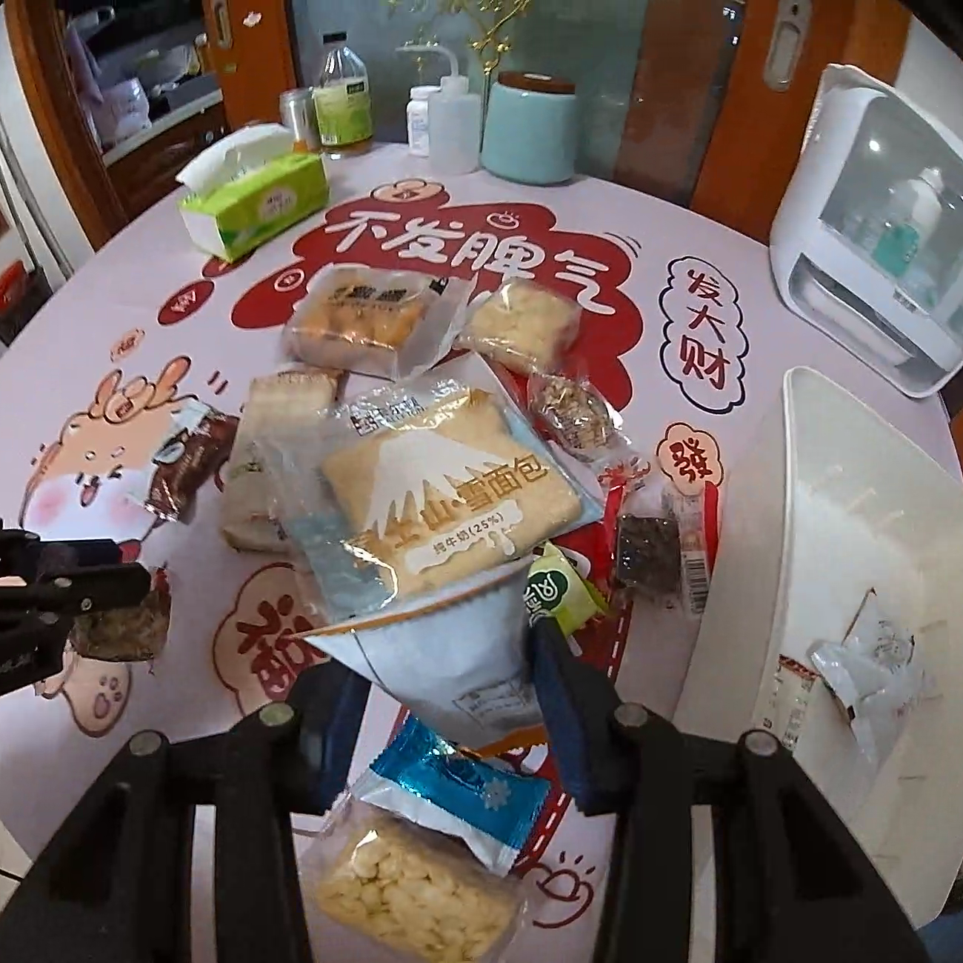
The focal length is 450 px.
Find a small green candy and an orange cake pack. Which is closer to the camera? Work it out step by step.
Small green candy: pixel (558, 593), depth ≈ 20.8 cm
Orange cake pack: pixel (362, 319), depth ≈ 25.6 cm
Comparison: 20.8 < 25.6
Closer to the camera: small green candy
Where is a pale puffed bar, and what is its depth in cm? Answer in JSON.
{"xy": [525, 327], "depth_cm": 26.7}
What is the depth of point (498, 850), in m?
0.155
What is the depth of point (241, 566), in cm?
23.1
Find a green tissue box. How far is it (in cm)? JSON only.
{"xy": [258, 201], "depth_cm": 32.6}
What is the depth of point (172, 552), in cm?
23.4
